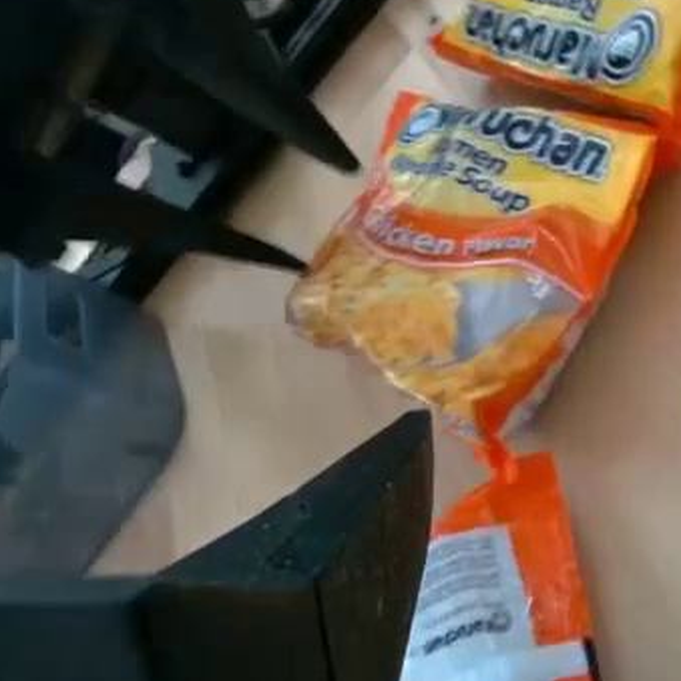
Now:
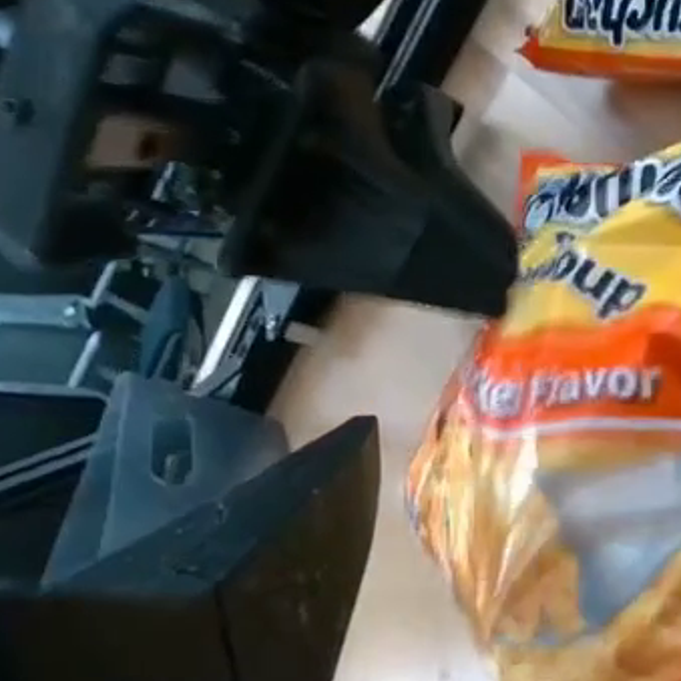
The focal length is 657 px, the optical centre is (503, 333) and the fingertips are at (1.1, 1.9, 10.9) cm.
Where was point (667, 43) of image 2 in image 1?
[532, 64]
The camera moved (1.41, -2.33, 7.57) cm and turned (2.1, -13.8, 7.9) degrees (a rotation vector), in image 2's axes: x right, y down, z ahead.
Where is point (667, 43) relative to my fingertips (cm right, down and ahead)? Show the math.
Match in image 1: (532, 64)
Lens distortion: small
Without the rotation = (532, 64) rotated by (-2.1, 13.8, -7.9) degrees = (656, 71)
Parallax in y = 71 - 43 = 28 px
Pixels from centre = 71 - 333 = -262 px
Depth = (focal length * move down - pixels from centre * move ahead) / parallax = (657 * (-2.33) - (-262) * 7.57) / 28 = (-1530.81 - (-1983.34)) / 28 = 452.53 / 28 = 16.2 cm
Right of the camera = (x - centre x) * depth / focal length = (667 - 503) * 16.2 / 657 = 4.0 cm
Down from the camera = (y - centre y) * depth / focal length = (43 - 333) * 16.2 / 657 = -7.2 cm
Offset = (right, down, depth) - fingertips = (4.0, -7.2, 16.2) - (1.1, 1.9, 10.9) = (2.9, -9.1, 5.3) cm
Between the fingers? no
